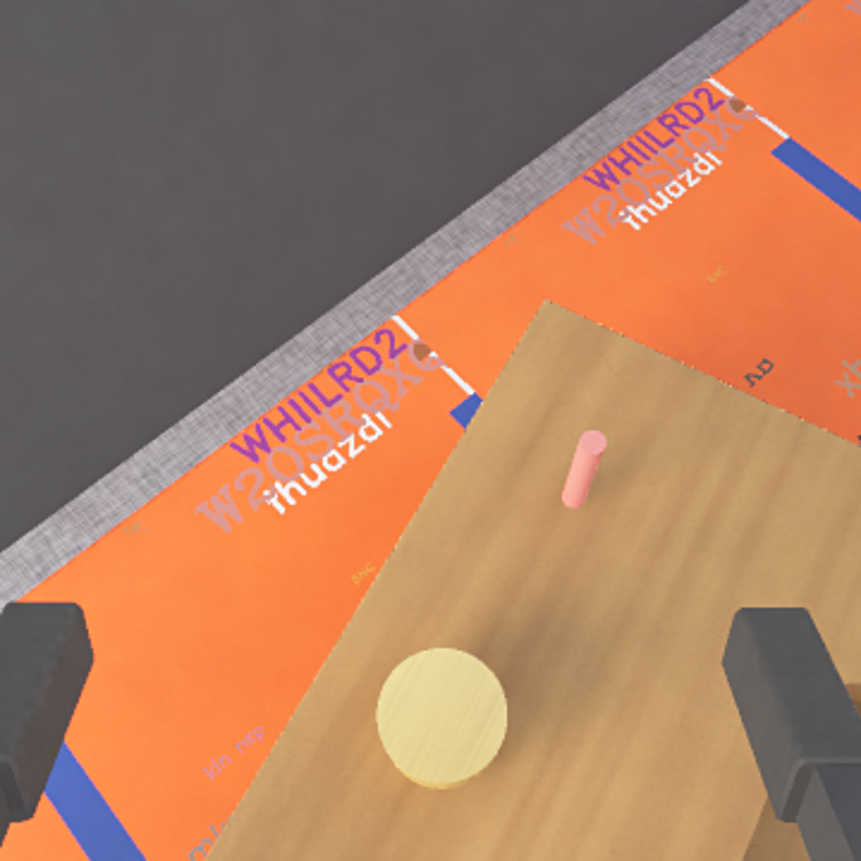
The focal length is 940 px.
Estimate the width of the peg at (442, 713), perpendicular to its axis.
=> 2.3 cm
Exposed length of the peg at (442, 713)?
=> 1.5 cm
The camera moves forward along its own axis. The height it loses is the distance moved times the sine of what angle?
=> 66°
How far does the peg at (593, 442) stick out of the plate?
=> 2.9 cm
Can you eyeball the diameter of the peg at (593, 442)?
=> 0.5 cm
